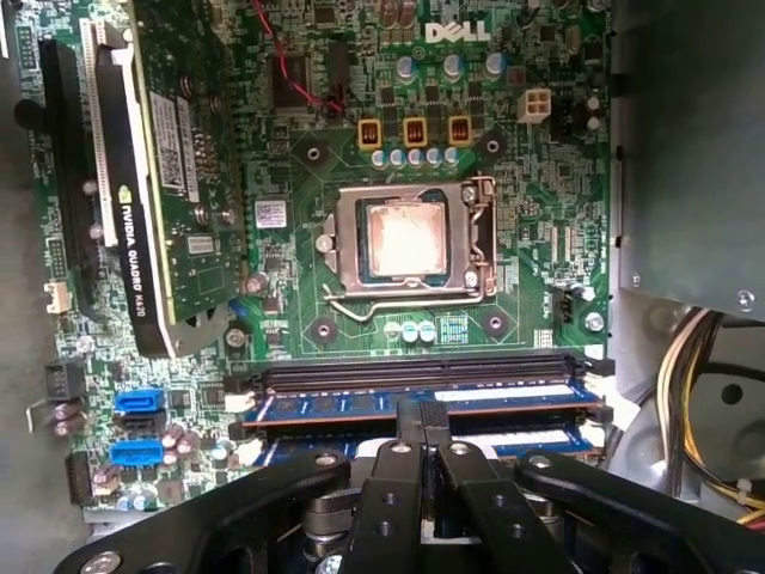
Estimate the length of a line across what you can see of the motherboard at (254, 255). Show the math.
Physical size ≈ 24.4 cm
Endpoints: (43, 255), (606, 255)
Size in the image = 606 - 43 = 563 px
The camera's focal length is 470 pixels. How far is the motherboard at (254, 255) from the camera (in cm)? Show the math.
Depth = focal length · physical size / size in the image = 470 · 24.4 / 563 = 20.4 cm
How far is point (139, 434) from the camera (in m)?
0.212
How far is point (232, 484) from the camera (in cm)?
10.0
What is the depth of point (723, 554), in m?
0.075
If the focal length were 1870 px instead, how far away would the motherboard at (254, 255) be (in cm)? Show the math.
Depth = focal length · physical size / size in the image = 1870 · 24.4 / 563 = 81.0 cm
